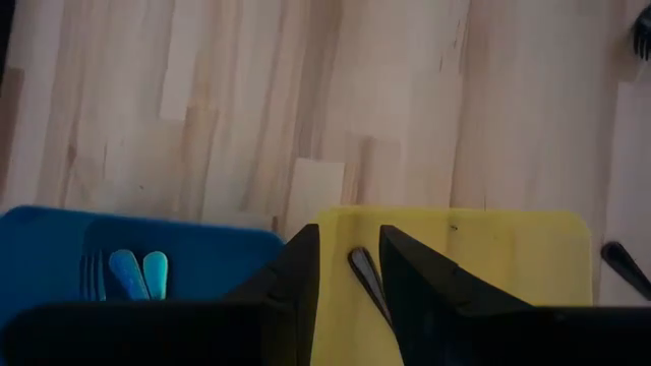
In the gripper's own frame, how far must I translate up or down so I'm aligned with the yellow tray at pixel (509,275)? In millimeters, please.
112 down
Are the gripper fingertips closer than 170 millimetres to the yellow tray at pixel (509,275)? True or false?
false
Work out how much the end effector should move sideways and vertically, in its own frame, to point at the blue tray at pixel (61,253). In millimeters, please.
217 left and 80 down
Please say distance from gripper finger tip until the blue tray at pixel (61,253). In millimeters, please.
262
